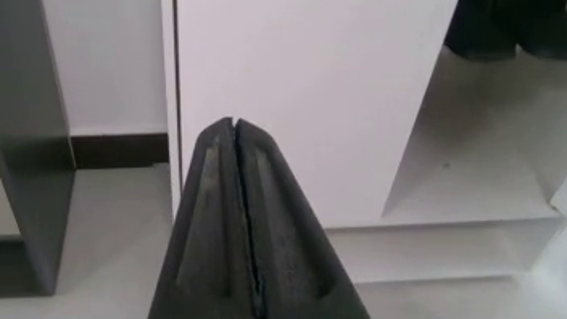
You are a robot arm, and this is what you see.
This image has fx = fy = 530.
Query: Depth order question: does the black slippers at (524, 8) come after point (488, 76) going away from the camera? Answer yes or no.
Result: No
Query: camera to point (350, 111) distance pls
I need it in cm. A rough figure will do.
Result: 54 centimetres
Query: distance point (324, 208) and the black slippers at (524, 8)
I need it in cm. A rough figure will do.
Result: 30 centimetres
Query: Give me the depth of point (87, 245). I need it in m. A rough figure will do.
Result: 0.74 metres
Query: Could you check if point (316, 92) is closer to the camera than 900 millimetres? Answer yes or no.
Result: Yes
